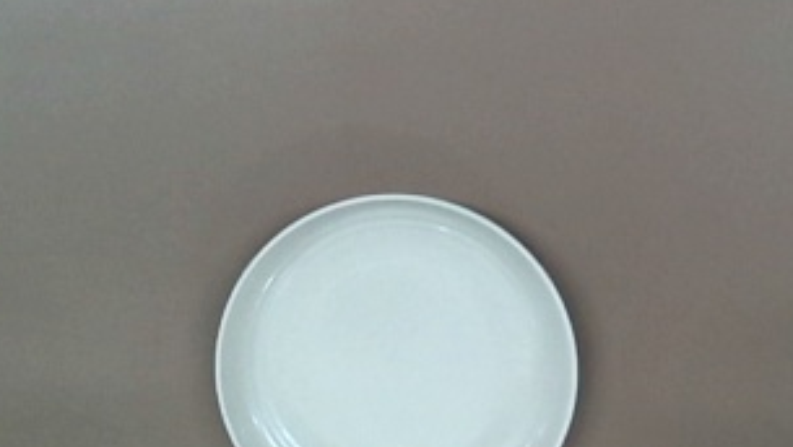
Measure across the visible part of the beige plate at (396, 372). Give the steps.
Physical span: about 20.0 cm
Edge pixels: (214, 371), (578, 371)
Apparent span = 578 - 214 = 364 px
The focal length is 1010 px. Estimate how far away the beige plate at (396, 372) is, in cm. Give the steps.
Distance = focal length * physical span / apparent span = 1010 * 20.0 / 364 = 55.5 cm
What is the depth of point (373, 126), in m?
0.556
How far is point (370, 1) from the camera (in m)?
0.548
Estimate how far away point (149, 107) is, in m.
0.559
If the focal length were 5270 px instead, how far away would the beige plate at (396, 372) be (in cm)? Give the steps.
Distance = focal length * physical span / apparent span = 5270 * 20.0 / 364 = 289.6 cm
